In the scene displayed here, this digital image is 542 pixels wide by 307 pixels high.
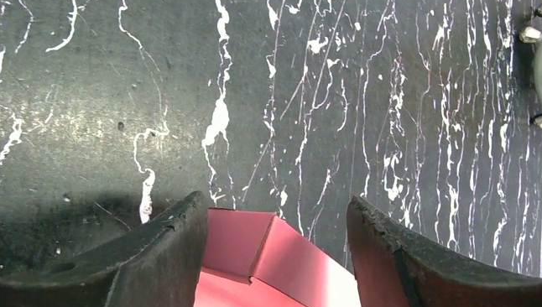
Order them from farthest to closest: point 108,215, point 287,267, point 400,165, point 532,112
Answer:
point 532,112
point 400,165
point 108,215
point 287,267

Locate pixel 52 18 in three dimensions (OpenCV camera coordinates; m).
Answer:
(-0.092, -0.056, 0.153)

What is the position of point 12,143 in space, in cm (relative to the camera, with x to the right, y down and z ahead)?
(-10.2, -0.4, 14.5)

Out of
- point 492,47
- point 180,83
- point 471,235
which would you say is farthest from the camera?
point 492,47

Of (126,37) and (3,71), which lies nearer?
(3,71)

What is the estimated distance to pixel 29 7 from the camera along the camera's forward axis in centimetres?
14.8

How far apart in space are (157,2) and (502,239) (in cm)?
55.8

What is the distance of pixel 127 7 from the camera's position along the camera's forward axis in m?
0.173

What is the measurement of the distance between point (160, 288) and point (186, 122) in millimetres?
115

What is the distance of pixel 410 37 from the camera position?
0.343 m

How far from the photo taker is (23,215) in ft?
0.483

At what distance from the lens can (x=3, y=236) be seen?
0.470ft

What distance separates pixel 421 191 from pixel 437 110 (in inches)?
3.56

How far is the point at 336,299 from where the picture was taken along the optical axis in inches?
6.08

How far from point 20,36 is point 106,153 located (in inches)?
2.25

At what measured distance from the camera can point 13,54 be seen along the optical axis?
14.5 centimetres

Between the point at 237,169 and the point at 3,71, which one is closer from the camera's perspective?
the point at 3,71

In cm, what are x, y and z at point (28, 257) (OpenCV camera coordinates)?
(-9.9, 4.2, 14.9)

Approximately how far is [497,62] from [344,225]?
38.7 centimetres

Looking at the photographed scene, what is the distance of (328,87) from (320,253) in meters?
0.148

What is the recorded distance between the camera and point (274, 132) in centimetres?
23.3

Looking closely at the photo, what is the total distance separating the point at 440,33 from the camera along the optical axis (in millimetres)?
384

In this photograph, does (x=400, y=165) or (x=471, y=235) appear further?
(x=471, y=235)
